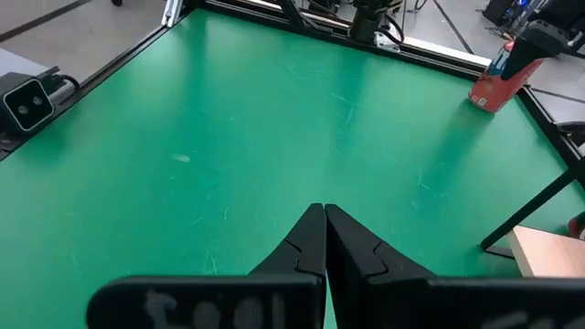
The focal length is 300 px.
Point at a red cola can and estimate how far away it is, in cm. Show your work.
Position in the image: (492, 91)
Edges: (489, 65), (519, 90)
Span in pixels = √((519 − 489)² + (90 − 65)²) = 39 px
Real span ≈ 6.7 cm
Depth = focal length × real span / span in pixels = 300 × 6.7 / 39 = 51.5 cm
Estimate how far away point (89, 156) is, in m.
0.312
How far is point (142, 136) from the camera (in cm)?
34.8
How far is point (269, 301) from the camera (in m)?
0.035
